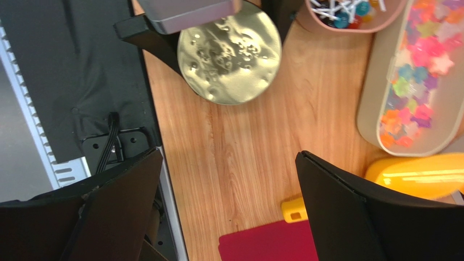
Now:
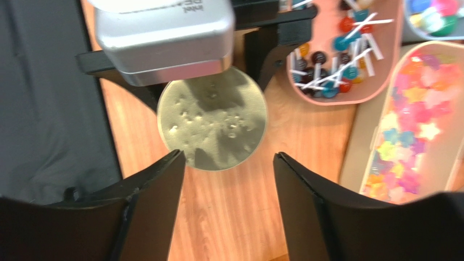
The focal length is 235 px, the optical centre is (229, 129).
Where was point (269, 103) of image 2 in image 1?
[292, 39]
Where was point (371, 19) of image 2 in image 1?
out of view
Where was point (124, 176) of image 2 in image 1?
[157, 110]
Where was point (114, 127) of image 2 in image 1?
[148, 60]
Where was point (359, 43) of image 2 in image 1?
out of view
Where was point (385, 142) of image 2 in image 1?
[400, 78]
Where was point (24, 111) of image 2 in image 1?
[65, 43]
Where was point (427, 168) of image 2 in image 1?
[439, 103]
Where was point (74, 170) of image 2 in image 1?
[110, 103]
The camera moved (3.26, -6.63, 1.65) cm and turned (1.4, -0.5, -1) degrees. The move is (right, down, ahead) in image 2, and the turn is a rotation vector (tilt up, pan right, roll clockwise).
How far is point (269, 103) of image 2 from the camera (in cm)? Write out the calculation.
Match in image 1: (292, 39)
Lens distortion: small
Without the rotation = (292, 39) rotated by (-1.4, 0.5, 1) degrees = (295, 46)
Disparity in y = 46 - 103 = -57 px
Pixels from centre = 46 - 129 = -83 px
Depth = (focal length · move down - pixels from centre · move ahead) / disparity = (235 · (-6.63) - (-83) · 1.65) / (-57) = (-1558.05 - (-136.95)) / (-57) = -1421.1 / (-57) = 24.9 cm
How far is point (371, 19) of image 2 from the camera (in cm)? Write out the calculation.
Match in image 1: out of view, so can't triangulate
Estimated depth ≈ 21.5 cm
